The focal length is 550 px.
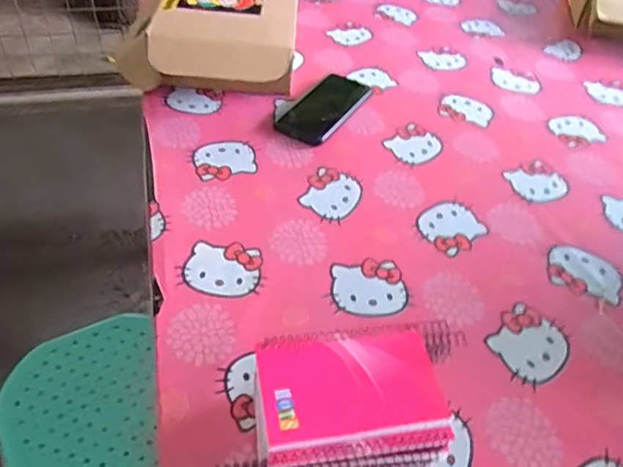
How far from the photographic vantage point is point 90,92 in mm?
1454

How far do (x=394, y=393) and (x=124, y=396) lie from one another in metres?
0.488

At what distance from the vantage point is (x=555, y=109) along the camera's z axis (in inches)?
33.37

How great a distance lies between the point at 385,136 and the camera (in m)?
0.758

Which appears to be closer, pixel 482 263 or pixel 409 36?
pixel 482 263

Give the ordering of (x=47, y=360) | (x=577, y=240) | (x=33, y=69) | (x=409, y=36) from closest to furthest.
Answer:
(x=577, y=240), (x=47, y=360), (x=409, y=36), (x=33, y=69)

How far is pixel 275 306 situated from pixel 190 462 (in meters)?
0.166

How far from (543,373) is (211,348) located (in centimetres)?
31.5

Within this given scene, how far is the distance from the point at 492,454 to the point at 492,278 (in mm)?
198

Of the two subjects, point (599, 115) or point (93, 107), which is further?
point (93, 107)

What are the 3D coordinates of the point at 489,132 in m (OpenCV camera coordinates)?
(0.258, -0.146, 0.796)

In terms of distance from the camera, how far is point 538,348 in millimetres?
540

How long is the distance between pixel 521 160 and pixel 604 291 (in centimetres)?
22.7

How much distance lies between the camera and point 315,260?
0.595 meters

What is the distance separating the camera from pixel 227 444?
17.70 inches

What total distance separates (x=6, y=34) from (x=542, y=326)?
135.9 cm

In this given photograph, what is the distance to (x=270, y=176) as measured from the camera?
68.2 cm

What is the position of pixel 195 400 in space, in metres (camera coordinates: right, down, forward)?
(-0.101, 0.145, 0.474)

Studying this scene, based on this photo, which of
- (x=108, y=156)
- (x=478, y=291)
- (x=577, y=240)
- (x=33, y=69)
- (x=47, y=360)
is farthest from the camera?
(x=108, y=156)

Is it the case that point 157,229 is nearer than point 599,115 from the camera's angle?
Yes

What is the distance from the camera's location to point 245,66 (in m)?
0.723

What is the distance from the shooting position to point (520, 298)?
58.0 cm

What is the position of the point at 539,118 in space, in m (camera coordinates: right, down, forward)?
(0.344, -0.173, 0.826)
